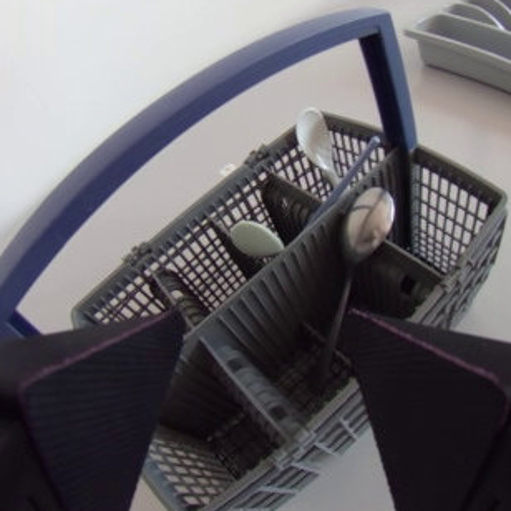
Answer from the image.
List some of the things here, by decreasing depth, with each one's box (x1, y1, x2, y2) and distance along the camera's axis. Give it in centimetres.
- metal spoon: [295, 108, 340, 187]; 24.7 cm
- metal spoon: [310, 187, 395, 392]; 18.8 cm

